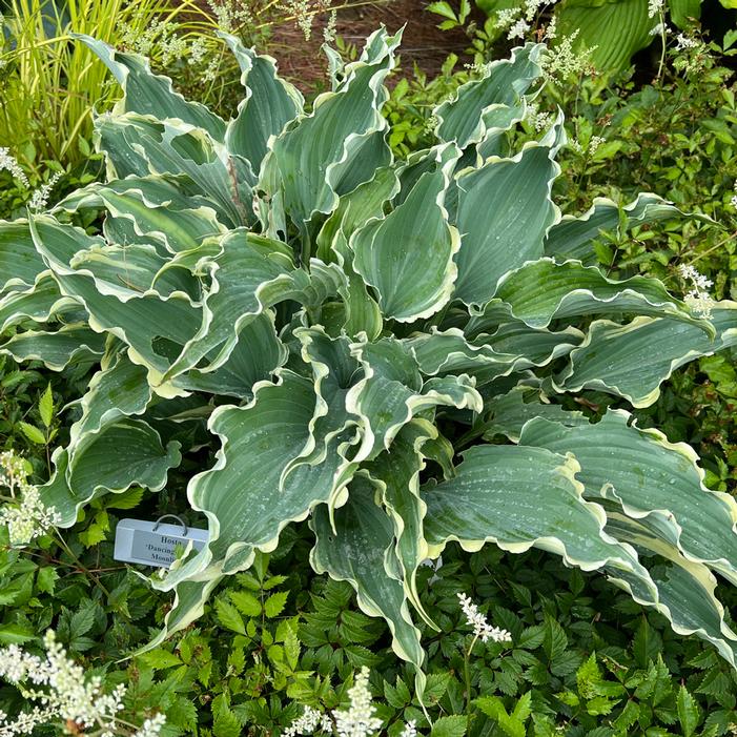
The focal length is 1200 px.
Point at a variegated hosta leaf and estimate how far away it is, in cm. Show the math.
Pixel: (576, 295)
Opposite edges: (471, 319), (707, 321)
Size in pixels = √((707 − 471)² + (321 − 319)²) = 236 px
Physical size ≈ 23.9 cm
Depth = focal length × physical size ÷ size in pixels = 1200 × 23.9 ÷ 236 = 121.5 cm
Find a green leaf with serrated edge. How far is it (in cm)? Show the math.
Pixel: (262, 462)
Opposite edges: (178, 615), (312, 384)
Size in pixels = √((312 − 178)² + (615 − 384)²) = 267 px
Physical size ≈ 25.2 cm
Depth = focal length × physical size ÷ size in pixels = 1200 × 25.2 ÷ 267 = 113.3 cm
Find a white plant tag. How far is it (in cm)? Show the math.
Pixel: (155, 540)
Opposite edges: (116, 544), (207, 536)
Size in pixels = √((207 − 116)² + (544 − 536)²) = 91 px
Physical size ≈ 9.2 cm
Depth = focal length × physical size ÷ size in pixels = 1200 × 9.2 ÷ 91 = 121.3 cm
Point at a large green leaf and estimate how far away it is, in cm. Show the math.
Pixel: (367, 563)
Opposite edges: (350, 485), (417, 672)
Size in pixels = √((417 − 350)² + (672 − 485)²) = 199 px
Physical size ≈ 19.4 cm
Depth = focal length × physical size ÷ size in pixels = 1200 × 19.4 ÷ 199 = 117.0 cm
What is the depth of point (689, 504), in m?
1.142
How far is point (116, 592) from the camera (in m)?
1.199
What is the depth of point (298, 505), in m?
1.124
